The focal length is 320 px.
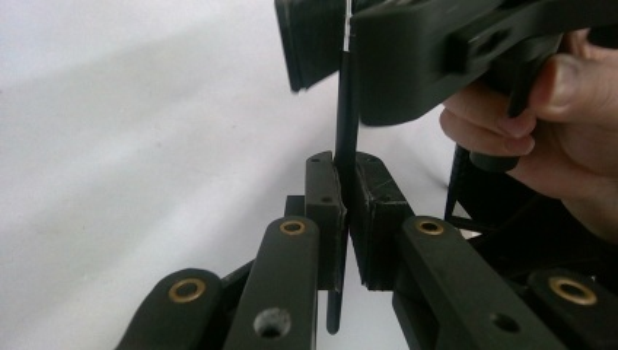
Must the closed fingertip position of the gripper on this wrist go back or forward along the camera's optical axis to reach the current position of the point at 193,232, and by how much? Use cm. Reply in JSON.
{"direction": "forward", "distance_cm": 4.2}

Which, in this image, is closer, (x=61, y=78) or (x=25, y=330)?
(x=25, y=330)

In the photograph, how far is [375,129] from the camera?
0.30m

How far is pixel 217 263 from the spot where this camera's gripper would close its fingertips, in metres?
0.08

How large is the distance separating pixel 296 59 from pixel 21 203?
11.8cm

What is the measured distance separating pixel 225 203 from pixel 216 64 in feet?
0.33

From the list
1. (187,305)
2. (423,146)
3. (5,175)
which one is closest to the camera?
(187,305)

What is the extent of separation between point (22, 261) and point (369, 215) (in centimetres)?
12.3

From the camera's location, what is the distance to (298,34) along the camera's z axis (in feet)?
0.27

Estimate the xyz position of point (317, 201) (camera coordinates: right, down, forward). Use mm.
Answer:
(2, 7, 81)

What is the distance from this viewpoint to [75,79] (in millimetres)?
152

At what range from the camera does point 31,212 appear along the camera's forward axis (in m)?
0.12

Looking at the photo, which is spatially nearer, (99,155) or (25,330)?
(25,330)

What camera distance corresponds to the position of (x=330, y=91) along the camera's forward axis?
282 mm

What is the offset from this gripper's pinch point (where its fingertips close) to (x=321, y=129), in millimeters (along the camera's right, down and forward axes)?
(0, -38, 139)

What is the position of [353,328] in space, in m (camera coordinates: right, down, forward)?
(0.026, 0.089, 0.184)

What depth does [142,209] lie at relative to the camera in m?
0.14

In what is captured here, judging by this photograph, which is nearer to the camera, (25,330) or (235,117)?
(25,330)

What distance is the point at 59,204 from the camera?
0.13 meters

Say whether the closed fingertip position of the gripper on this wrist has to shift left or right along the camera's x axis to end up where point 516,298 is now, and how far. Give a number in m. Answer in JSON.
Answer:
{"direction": "right", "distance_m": 0.025}

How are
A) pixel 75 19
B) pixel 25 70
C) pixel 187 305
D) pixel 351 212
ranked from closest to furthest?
pixel 187 305, pixel 351 212, pixel 25 70, pixel 75 19

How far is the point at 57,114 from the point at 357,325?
18.9 centimetres

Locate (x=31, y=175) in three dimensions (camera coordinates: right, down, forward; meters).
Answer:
(-0.110, 0.000, 0.124)

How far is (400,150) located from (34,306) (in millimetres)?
279

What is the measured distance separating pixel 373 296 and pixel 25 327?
0.561ft

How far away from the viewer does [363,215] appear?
0.08 m

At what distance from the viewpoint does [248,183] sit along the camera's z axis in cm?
18.6
